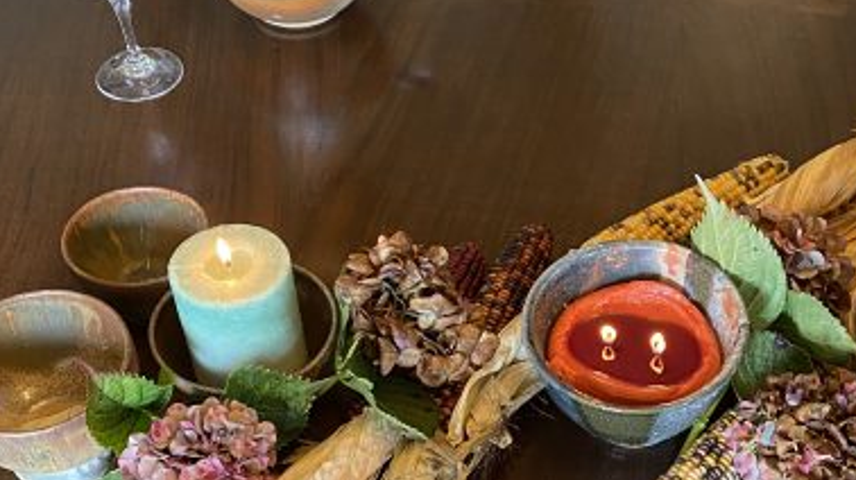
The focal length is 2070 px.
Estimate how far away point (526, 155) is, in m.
1.29
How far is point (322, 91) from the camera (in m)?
1.33
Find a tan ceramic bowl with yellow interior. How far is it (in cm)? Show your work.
Position in the image: (32, 383)
Opposite edges: (10, 472), (60, 293)
Size in pixels = sqrt((60 - 10)^2 + (472 - 293)^2) = 186 px
Actual size: about 9.9 cm
Depth = focal length * actual size / size in pixels = 2070 * 9.9 / 186 = 110.2 cm
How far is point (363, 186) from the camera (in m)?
1.26
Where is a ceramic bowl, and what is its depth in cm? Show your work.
Position in the image: (614, 272)
Opposite edges: (562, 256), (705, 410)
Size in pixels = sqrt((705 - 562)^2 + (410 - 256)^2) = 210 px
Actual size: about 11.1 cm
Depth = focal length * actual size / size in pixels = 2070 * 11.1 / 210 = 109.4 cm
